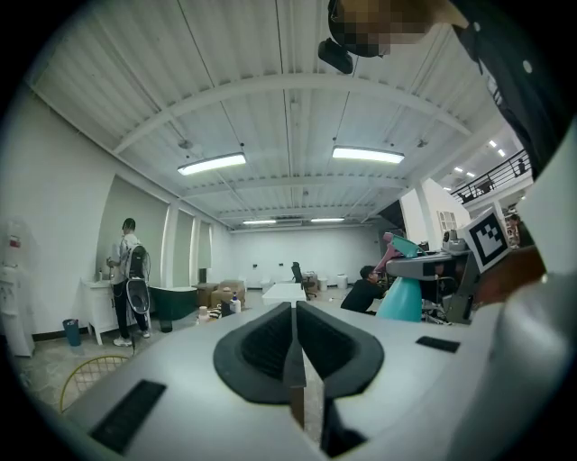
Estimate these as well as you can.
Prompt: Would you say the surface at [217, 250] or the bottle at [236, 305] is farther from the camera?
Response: The surface at [217, 250]

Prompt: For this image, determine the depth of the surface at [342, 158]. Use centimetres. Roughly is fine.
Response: Around 218 cm

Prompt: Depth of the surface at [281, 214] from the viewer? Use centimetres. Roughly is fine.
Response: Around 440 cm

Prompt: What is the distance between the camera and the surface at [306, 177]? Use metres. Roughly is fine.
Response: Around 2.73 m

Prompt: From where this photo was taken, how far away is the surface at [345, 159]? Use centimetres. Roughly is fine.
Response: Around 220 cm

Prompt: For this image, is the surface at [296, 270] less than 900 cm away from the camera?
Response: Yes

